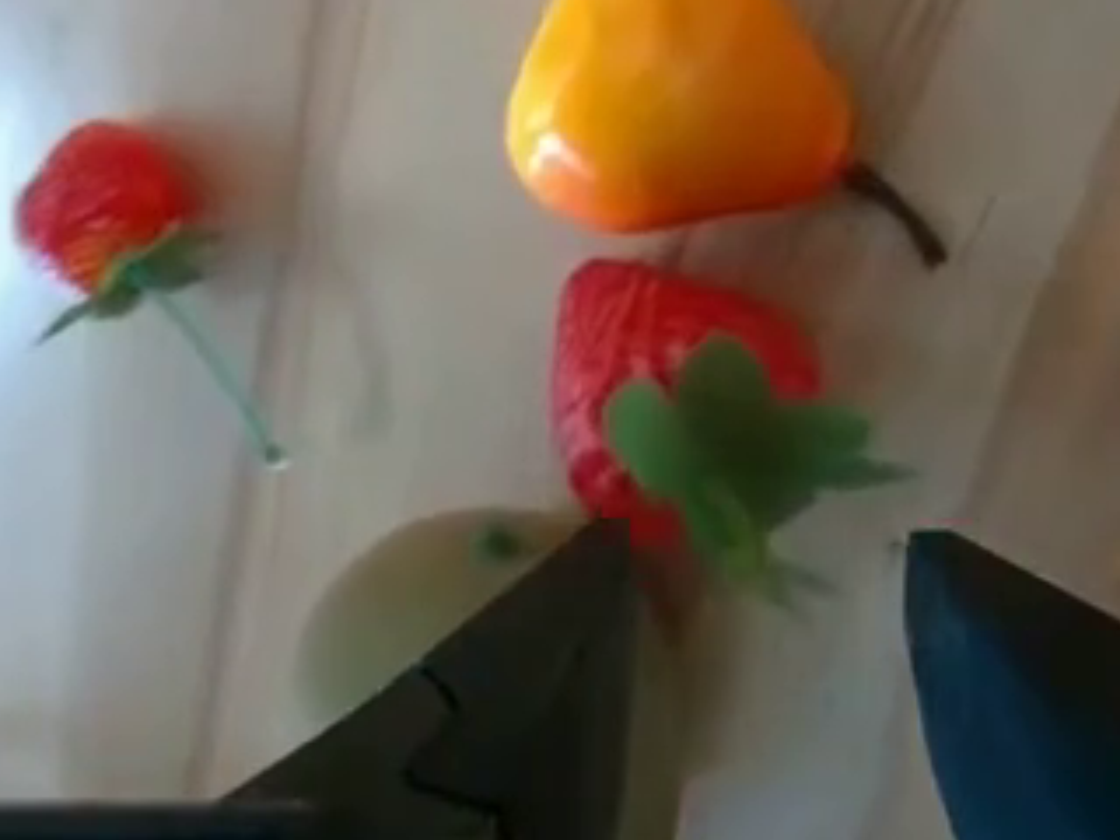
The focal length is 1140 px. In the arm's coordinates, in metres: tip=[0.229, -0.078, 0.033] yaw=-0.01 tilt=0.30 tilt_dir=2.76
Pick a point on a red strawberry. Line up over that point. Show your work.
Red strawberry: at (666, 383)
Going straight down, the gripper lands at: (779, 559)
Error right in the picture ≈ -0.012 m
Error up in the picture ≈ 0.017 m
Picture right, in the arm's axes = (cos(yaw), sin(yaw)) = (cos(-0.01), sin(-0.01)) = (1.000, -0.010)
Picture up, in the arm's axes = (-sin(yaw), cos(yaw)) = (0.010, 1.000)
Move = error right · picture right + error up · picture up = -0.012 · (1.000, -0.010) + 0.017 · (0.010, 1.000) = (-0.012, 0.017) m
Target = tip + move = (0.229, -0.078) + (-0.012, 0.017) = (0.217, -0.061) m
Distance to move = √((-0.012)² + 0.017²) = 0.021 m
Already lined up (within 0.02 m)? 0.021 ≥ 0.02, so no
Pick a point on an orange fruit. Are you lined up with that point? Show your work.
Orange fruit: at (666, 85)
Going straight down, the gripper lands at: (779, 559)
Error right in the picture ≈ -0.013 m
Error up in the picture ≈ 0.046 m
Picture right, in the arm's axes = (cos(yaw), sin(yaw)) = (cos(-0.01), sin(-0.01)) = (1.000, -0.010)
Picture up, in the arm's axes = (-sin(yaw), cos(yaw)) = (0.010, 1.000)
Move = error right · picture right + error up · picture up = -0.013 · (1.000, -0.010) + 0.046 · (0.010, 1.000) = (-0.013, 0.046) m
Target = tip + move = (0.229, -0.078) + (-0.013, 0.046) = (0.216, -0.032) m
Distance to move = √((-0.013)² + 0.046²) = 0.048 m
Lined up (within 0.02 m)? 0.048 ≥ 0.02, so no
